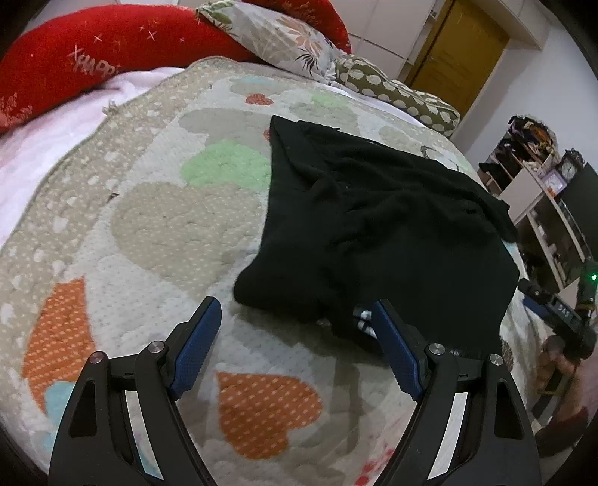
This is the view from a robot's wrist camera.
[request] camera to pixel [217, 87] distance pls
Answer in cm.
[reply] approximately 31.3 centimetres
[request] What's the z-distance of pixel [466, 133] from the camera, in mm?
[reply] approximately 2160 millimetres
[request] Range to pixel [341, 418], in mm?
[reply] approximately 107 millimetres
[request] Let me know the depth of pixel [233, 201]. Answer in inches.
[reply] approximately 7.3 inches
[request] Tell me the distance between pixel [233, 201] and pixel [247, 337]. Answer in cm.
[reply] approximately 11.1 centimetres
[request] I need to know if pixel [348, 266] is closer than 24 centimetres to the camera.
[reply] yep
